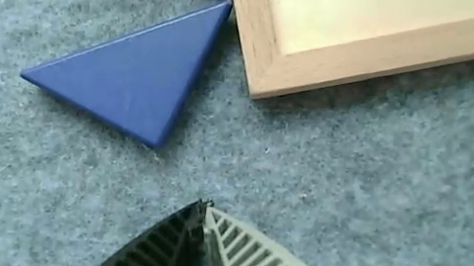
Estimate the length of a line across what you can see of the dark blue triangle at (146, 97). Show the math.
Physical size ≈ 3.3 cm
Endpoints: (125, 36), (162, 143)
Size in pixels = √((162 - 125)² + (143 - 36)²) = 113 px
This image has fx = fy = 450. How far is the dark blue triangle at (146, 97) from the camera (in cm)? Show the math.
Depth = focal length × physical size / size in pixels = 450 × 3.3 / 113 = 13.1 cm
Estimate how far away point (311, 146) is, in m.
0.132
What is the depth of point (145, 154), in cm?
13.7
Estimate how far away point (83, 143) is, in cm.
13.9
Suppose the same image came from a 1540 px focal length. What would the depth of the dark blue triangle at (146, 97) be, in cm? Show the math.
Depth = focal length × physical size / size in pixels = 1540 × 3.3 / 113 = 45.0 cm
